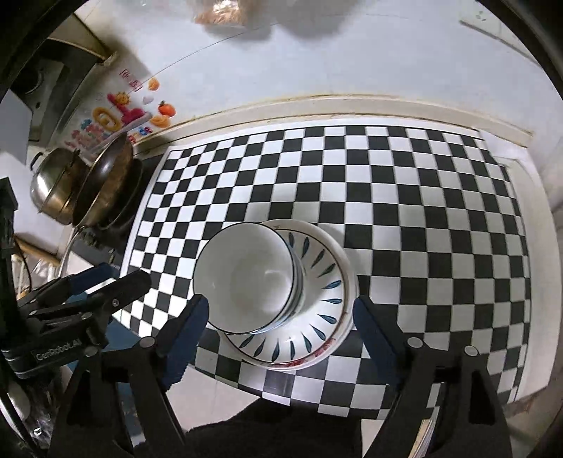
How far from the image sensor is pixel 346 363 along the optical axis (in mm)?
238

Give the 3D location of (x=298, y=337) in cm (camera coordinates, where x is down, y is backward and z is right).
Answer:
(12.1, -24.8, 2.2)

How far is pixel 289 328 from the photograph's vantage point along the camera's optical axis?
0.843 feet

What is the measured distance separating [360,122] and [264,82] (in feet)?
0.699

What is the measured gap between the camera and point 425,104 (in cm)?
29.4

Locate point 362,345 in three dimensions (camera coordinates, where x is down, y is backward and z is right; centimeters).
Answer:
(13.6, -24.1, 10.5)

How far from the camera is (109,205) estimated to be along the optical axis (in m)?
0.390

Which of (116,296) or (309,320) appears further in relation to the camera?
(309,320)

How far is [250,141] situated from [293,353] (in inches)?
16.17

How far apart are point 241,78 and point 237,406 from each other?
1346mm

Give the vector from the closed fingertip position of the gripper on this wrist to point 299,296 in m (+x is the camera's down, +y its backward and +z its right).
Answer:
(0.019, -0.077, 0.017)

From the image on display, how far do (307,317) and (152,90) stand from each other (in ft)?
1.980

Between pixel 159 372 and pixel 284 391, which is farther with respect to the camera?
pixel 284 391

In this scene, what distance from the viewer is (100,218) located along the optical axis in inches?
15.55

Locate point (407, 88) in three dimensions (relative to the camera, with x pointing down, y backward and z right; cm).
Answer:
(-28.9, -28.6, 24.4)

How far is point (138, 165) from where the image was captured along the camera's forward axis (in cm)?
47.0

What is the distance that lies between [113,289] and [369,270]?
0.281 m

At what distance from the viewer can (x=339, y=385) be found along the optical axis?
22.9cm

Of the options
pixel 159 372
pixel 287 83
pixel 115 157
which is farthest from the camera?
pixel 115 157

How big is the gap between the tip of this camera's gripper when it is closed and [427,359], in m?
0.090

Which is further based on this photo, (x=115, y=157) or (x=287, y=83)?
(x=115, y=157)

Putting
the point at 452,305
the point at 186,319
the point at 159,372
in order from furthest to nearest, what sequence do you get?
the point at 452,305
the point at 186,319
the point at 159,372

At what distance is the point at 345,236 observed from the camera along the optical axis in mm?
300

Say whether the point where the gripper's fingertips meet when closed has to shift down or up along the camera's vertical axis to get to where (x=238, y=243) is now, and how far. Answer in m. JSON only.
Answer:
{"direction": "up", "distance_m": 0.032}

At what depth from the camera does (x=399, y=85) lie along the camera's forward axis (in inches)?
11.27

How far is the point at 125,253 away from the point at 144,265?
0.084 m

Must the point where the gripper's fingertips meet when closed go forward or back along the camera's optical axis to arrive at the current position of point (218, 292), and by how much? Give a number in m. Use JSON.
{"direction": "forward", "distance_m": 0.090}
